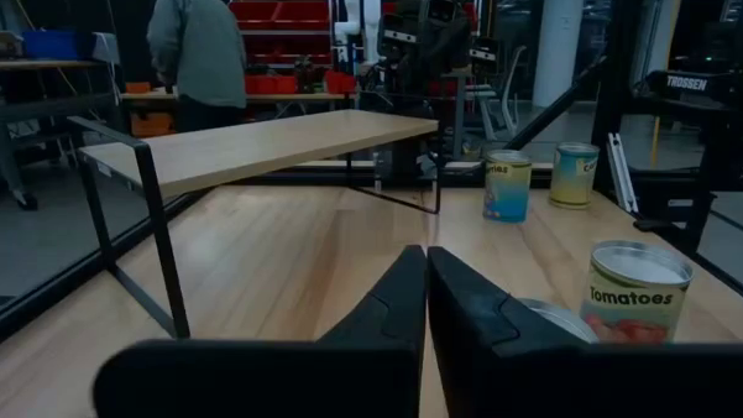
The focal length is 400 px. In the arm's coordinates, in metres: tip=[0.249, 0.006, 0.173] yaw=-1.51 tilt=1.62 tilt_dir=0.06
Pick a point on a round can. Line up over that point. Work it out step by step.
Round can: pixel (638, 275)
Going straight down, the gripper lands: below the picture
Offset right in the picture ≈ 0.170 m
Offset up in the picture ≈ 0.165 m
Picture right, in the arm's axes = (cos(yaw), sin(yaw)) = (cos(-1.51), sin(-1.51)) = (0.061, -0.998)
Picture up, in the arm's axes = (-sin(yaw), cos(yaw)) = (0.998, 0.061)
Move = offset right · picture right + offset up · picture up = 0.170 · (0.061, -0.998) + 0.165 · (0.998, 0.061) = (0.175, -0.160) m
New position = tip + move = (0.249, 0.006) + (0.175, -0.160) = (0.424, -0.154) m
Length of the move = √(0.175² + (-0.160)²) = 0.237 m
Lined up to begin with (within 0.02 m)? 0.237 ≥ 0.02, so no
